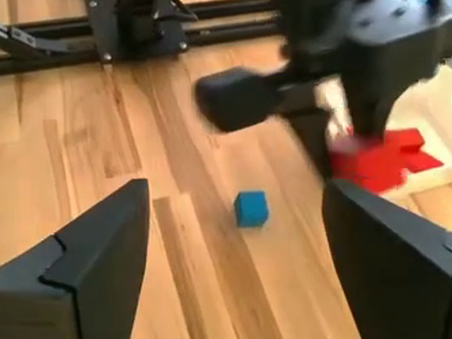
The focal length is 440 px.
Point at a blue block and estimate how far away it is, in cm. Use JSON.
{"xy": [249, 205], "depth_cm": 48.1}
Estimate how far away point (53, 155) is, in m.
0.523
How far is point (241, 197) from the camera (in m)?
0.485
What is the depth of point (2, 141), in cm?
52.4
